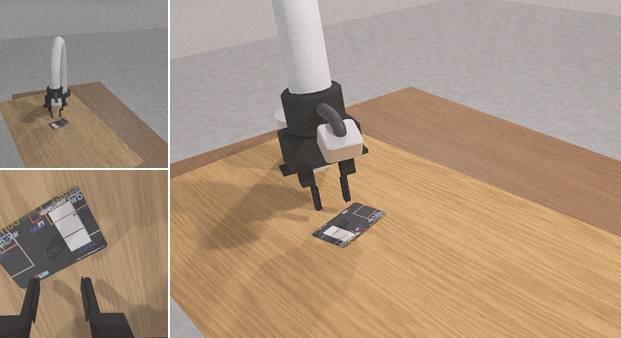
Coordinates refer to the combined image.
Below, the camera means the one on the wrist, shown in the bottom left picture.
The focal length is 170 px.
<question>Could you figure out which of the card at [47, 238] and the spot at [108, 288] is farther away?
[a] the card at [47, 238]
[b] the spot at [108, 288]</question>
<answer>[b]</answer>
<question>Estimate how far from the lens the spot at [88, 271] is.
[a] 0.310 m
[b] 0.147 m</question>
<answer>[b]</answer>
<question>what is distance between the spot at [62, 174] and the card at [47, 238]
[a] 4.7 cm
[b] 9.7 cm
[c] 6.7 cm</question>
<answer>[a]</answer>
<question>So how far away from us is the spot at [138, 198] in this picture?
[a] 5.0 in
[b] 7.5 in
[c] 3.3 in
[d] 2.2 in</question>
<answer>[a]</answer>
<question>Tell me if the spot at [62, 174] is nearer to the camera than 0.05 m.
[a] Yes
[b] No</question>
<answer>[b]</answer>
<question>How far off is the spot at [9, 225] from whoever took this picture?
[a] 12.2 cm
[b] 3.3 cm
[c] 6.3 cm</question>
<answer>[a]</answer>
